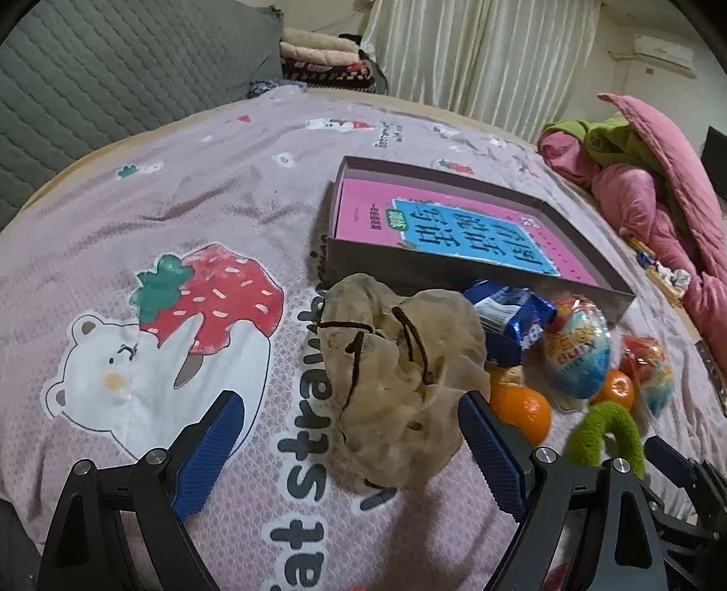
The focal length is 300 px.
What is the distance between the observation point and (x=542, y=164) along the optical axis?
2.282ft

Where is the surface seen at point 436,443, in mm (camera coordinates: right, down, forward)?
(30, 59, 107)

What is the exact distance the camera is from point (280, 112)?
60.4cm

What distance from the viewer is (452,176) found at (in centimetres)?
36.4

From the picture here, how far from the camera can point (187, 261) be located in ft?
0.598

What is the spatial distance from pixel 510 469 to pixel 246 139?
1.702ft

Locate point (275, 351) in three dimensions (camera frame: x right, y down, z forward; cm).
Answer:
(-4.5, 2.9, 14.6)

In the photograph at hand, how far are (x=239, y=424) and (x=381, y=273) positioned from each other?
123 millimetres

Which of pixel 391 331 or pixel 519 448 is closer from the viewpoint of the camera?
pixel 519 448

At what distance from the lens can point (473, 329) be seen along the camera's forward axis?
0.124m

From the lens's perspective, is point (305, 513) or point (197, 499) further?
point (305, 513)

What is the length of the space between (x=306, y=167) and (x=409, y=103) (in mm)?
1220

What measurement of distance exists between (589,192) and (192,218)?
1.090 m

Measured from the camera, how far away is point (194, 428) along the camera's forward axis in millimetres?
77

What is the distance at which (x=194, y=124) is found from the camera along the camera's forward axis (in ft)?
1.664

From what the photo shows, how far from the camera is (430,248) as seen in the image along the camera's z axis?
0.243 meters

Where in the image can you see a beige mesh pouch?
(397, 382)

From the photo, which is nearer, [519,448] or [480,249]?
[519,448]
